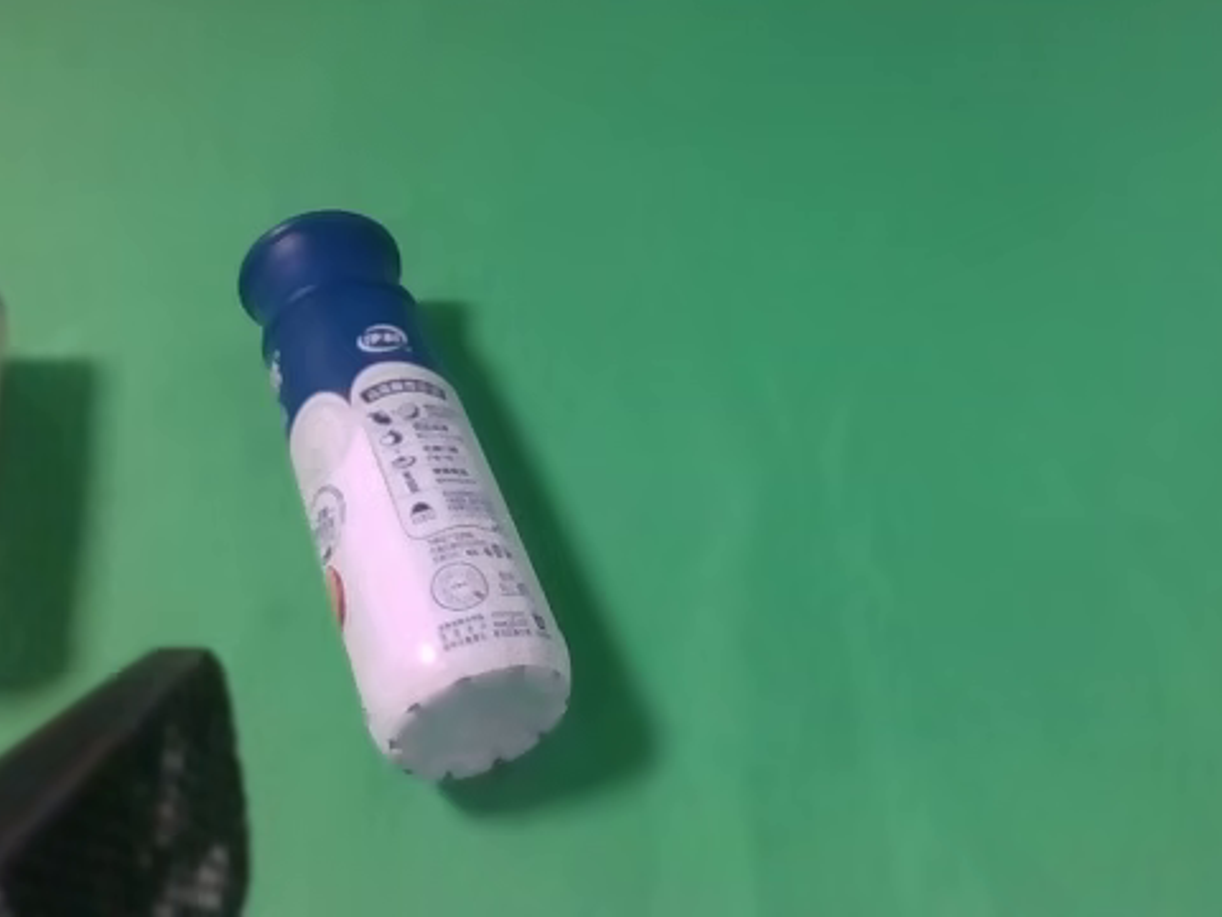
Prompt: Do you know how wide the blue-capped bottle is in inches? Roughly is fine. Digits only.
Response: 2

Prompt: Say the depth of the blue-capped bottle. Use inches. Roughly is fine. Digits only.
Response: 16

